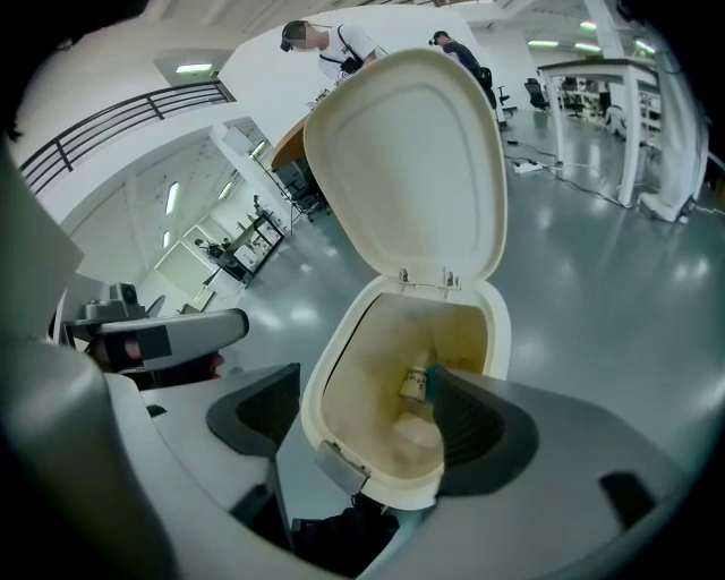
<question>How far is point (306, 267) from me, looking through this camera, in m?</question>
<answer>approx. 1.454 metres</answer>
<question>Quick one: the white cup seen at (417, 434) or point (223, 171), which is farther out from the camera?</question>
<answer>point (223, 171)</answer>
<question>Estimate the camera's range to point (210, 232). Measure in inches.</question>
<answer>approx. 211.7 inches</answer>
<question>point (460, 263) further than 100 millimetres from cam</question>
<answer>yes</answer>
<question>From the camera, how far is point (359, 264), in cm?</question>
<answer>approx. 106.1 centimetres</answer>
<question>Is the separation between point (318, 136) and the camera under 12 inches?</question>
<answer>yes</answer>
